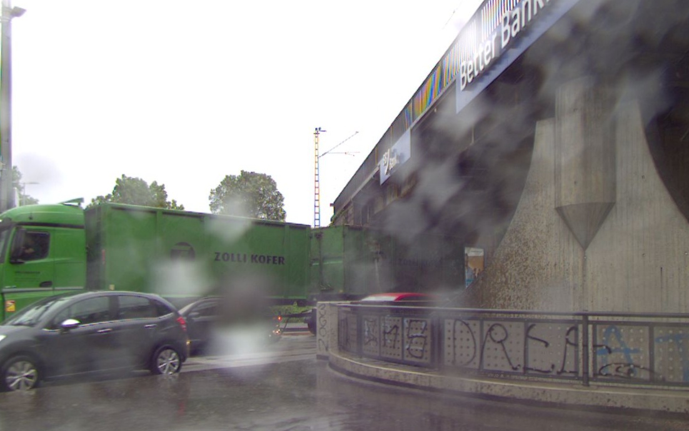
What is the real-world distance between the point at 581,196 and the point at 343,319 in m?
4.38

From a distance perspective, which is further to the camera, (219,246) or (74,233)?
(219,246)

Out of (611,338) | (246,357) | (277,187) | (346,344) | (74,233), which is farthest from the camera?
(277,187)

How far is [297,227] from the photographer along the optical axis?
67.7 ft

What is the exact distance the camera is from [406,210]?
34.0m

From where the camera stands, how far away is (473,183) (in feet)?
79.8

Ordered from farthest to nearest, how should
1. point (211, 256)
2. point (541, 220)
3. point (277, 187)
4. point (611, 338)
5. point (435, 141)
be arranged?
point (277, 187)
point (435, 141)
point (211, 256)
point (541, 220)
point (611, 338)

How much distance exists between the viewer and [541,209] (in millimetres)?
11157

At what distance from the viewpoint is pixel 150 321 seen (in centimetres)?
1033

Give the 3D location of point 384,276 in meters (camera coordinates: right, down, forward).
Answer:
(1.48, 2.24, 23.23)

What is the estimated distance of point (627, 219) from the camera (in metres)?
10.0

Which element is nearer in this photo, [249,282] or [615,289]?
[615,289]

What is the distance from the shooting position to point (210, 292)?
18084 mm

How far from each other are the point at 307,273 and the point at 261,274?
1887 mm

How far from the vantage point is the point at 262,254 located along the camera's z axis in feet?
63.8

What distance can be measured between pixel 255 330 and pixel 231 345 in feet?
2.39

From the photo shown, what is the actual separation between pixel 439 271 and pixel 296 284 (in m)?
7.57

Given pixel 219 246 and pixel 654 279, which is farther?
pixel 219 246

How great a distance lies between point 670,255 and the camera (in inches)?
374

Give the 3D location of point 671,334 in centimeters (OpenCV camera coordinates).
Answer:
(339, 119, 646)

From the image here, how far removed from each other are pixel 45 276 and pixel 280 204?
57181 mm

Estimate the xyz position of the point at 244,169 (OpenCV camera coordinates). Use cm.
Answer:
(-1185, -510, 7249)

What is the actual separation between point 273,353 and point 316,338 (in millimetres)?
2475
